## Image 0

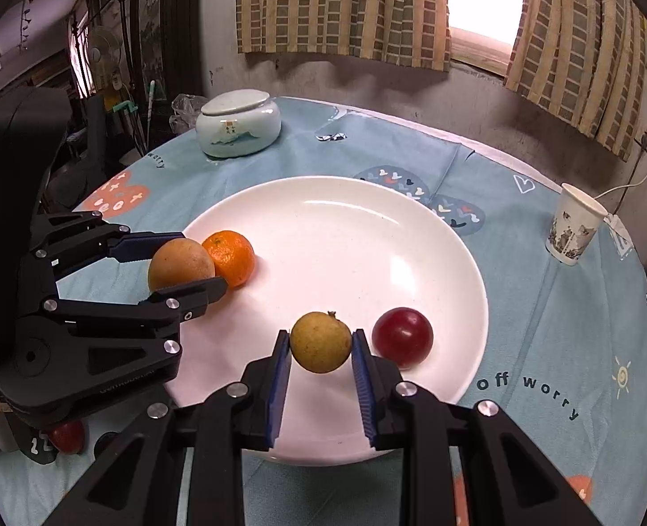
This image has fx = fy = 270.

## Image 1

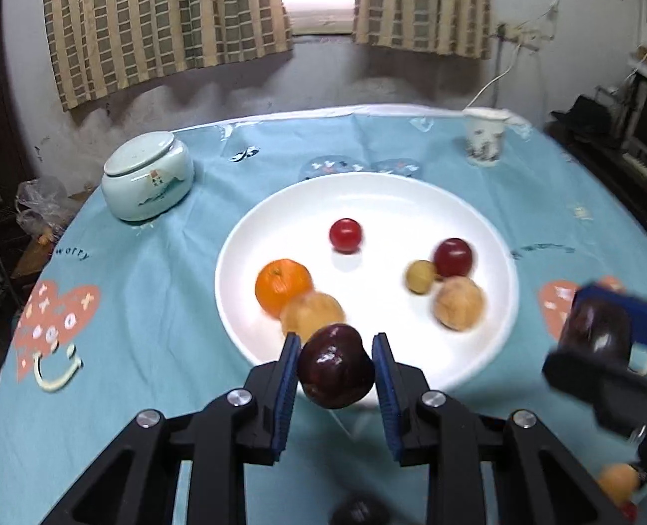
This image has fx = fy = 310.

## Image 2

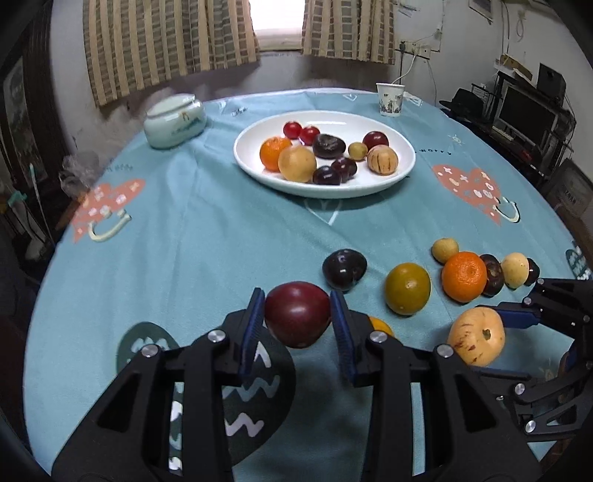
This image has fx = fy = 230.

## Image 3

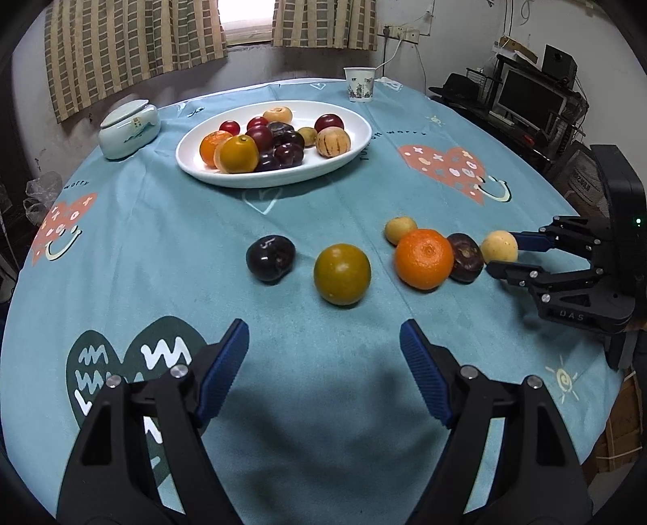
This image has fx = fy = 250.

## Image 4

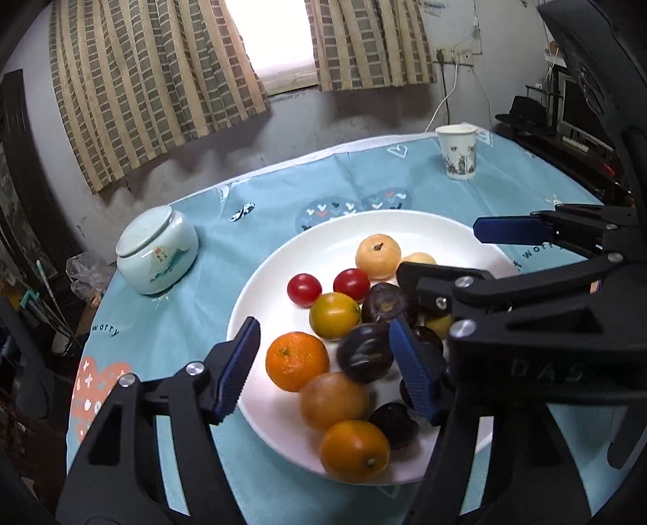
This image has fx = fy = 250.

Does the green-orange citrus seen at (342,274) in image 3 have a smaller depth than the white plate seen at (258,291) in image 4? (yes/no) yes
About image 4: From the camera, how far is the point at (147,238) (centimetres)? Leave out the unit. 25.8
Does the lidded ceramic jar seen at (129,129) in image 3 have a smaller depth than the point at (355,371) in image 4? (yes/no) no
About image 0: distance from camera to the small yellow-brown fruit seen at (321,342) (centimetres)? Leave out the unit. 10.2
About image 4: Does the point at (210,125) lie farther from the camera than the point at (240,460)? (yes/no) yes
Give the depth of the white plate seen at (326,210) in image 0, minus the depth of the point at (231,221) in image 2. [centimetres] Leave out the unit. 3.9
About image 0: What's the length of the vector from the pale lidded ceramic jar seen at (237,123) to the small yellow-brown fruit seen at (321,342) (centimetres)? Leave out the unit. 34.0
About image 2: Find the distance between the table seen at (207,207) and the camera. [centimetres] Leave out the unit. 24.5
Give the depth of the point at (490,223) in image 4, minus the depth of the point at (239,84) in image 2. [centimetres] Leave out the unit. -77.1
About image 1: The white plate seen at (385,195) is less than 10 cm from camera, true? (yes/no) no
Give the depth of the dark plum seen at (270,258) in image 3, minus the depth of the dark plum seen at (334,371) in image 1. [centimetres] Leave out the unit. 6.1
